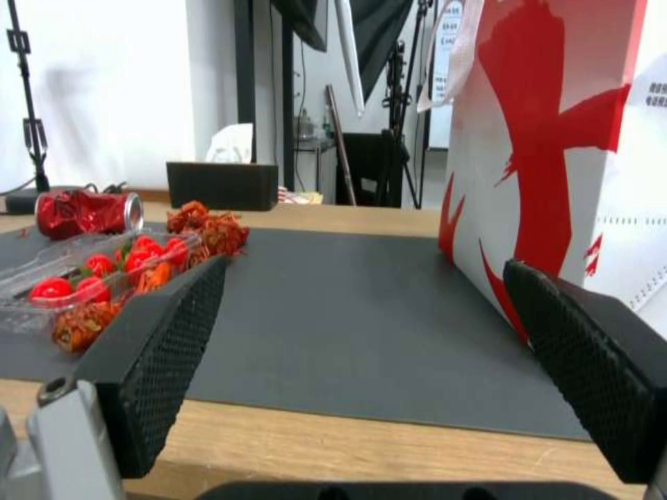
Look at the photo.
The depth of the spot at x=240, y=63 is 91.3cm.
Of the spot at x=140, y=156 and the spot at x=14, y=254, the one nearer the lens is the spot at x=14, y=254.
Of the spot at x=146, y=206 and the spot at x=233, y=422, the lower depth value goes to the spot at x=233, y=422.
